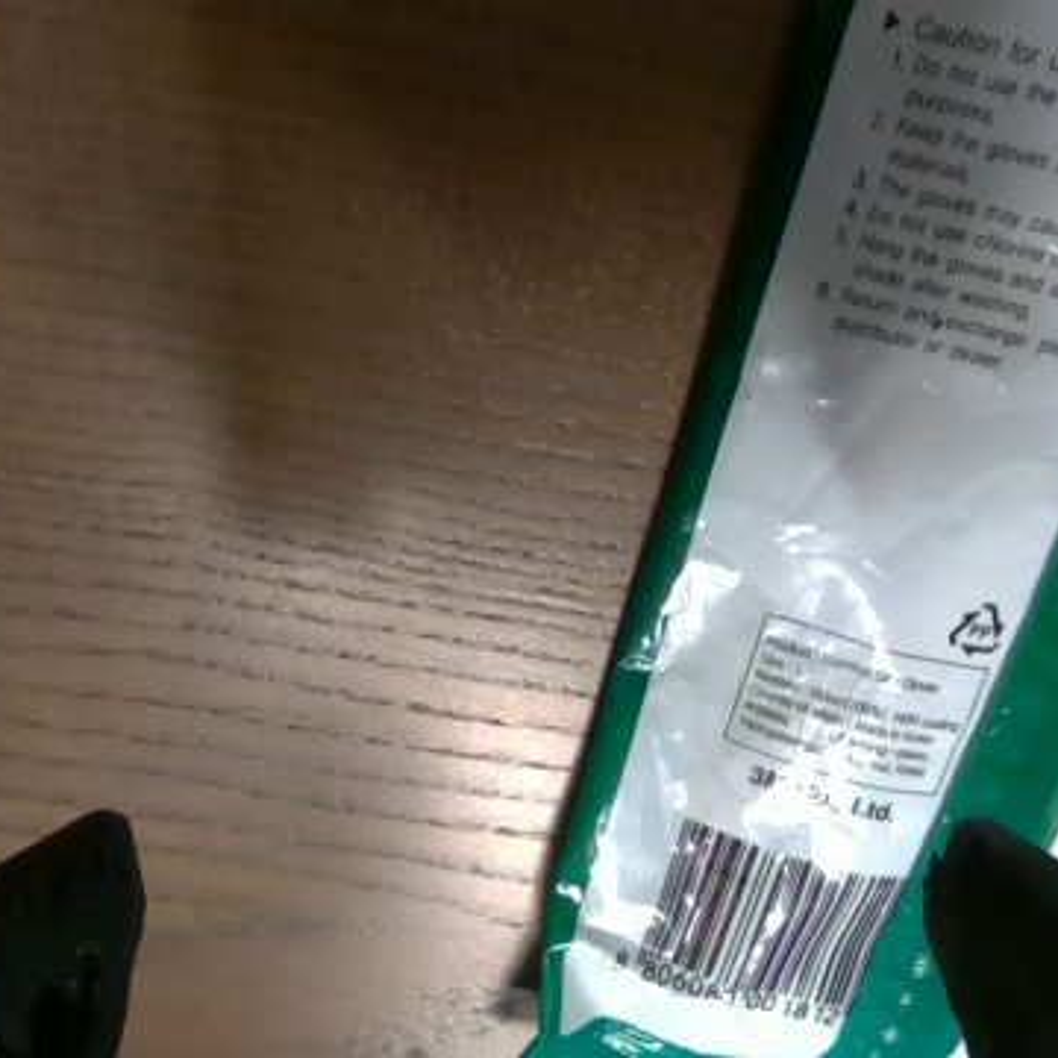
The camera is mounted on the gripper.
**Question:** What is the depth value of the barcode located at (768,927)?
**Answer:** Roughly 15.2 centimeters from the viewpoint.

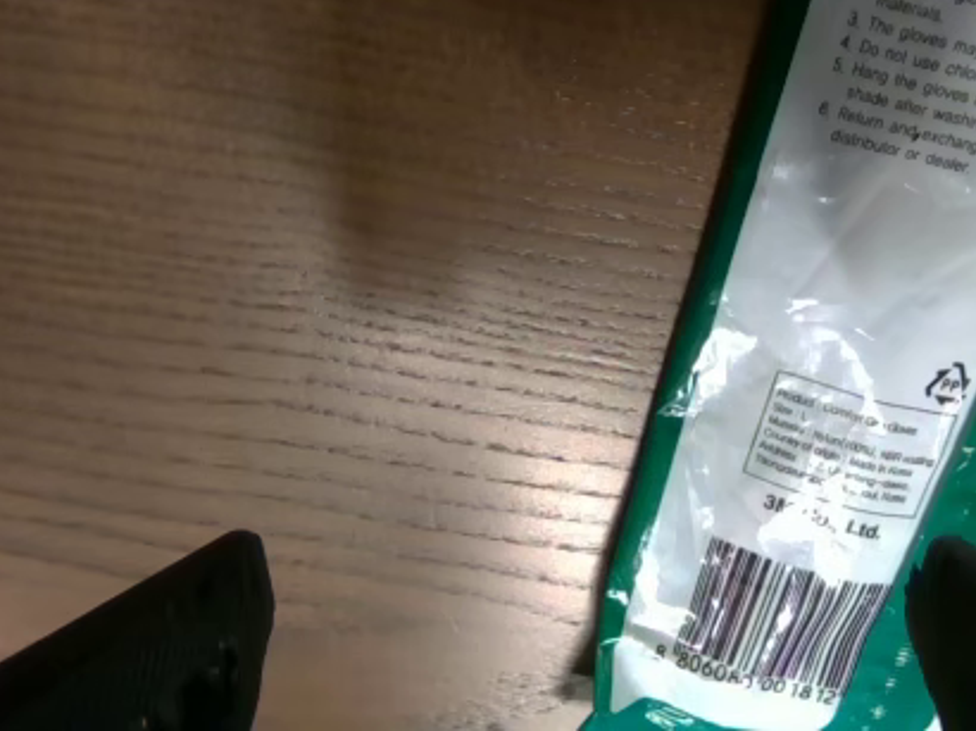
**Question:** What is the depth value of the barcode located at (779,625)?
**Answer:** Roughly 15.2 centimeters from the viewpoint.

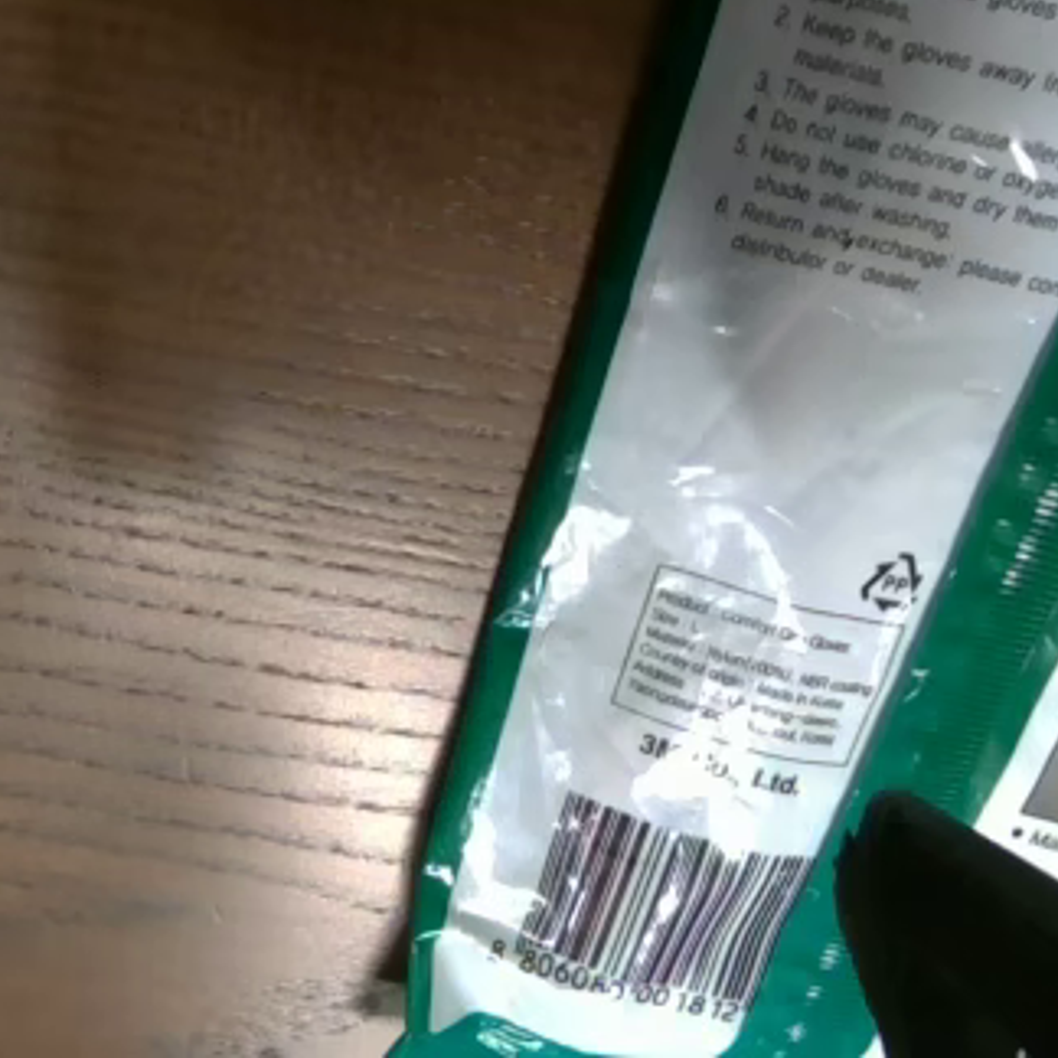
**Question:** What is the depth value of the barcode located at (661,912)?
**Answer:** Roughly 15.2 centimeters from the viewpoint.

